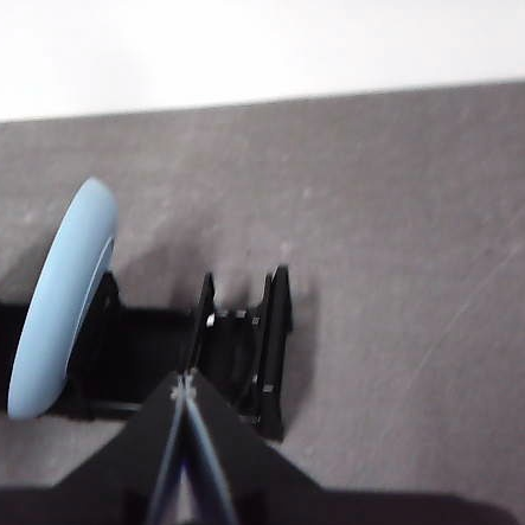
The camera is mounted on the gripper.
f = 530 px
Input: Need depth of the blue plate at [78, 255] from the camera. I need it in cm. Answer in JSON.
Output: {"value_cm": 35.7}
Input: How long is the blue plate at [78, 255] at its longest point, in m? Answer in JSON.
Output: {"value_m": 0.185}
